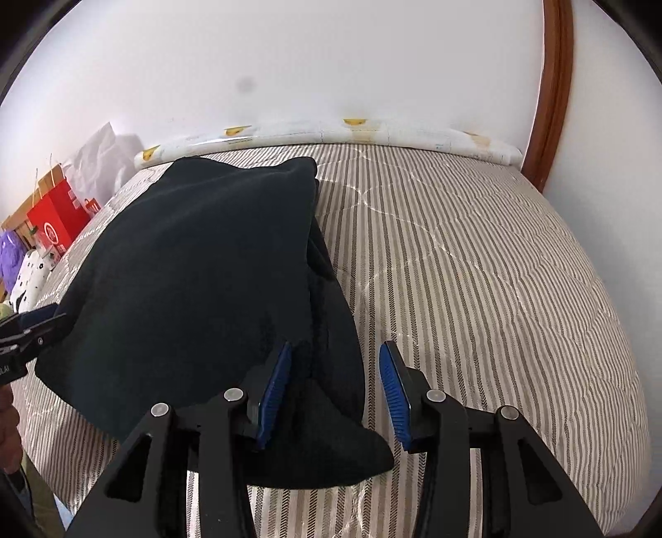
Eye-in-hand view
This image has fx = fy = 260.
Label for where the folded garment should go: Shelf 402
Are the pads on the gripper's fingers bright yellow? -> No, the pads on the gripper's fingers are blue.
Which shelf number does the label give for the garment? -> Shelf 402
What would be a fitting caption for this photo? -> A folded dark cloth lies on a striped padded surface in front of a robot gripper.
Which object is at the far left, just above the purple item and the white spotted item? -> A red bag
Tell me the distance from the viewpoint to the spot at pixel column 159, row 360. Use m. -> 0.097
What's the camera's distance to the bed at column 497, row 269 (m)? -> 0.217
